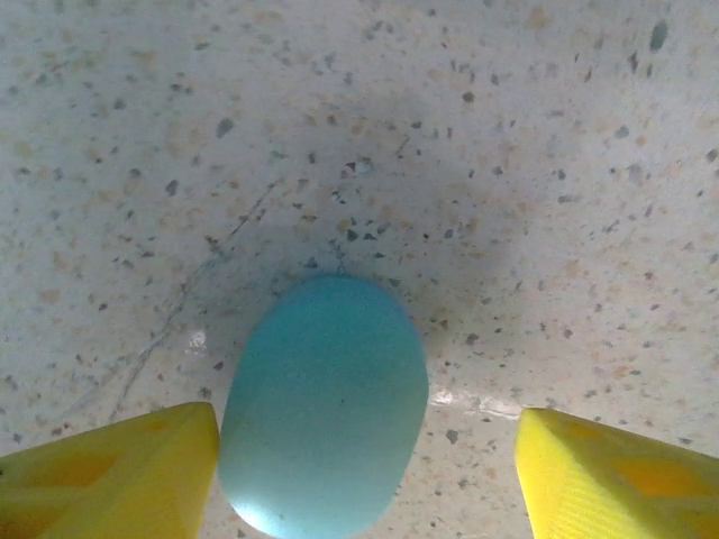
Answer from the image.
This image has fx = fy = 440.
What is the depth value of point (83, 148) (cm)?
approximately 9.9 cm
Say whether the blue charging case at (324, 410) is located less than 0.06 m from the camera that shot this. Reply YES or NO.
NO
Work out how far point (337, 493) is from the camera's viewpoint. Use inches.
approximately 3.6 in
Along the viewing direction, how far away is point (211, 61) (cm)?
approximately 9.4 cm
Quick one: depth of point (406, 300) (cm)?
approximately 10.8 cm
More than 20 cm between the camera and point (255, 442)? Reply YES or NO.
NO
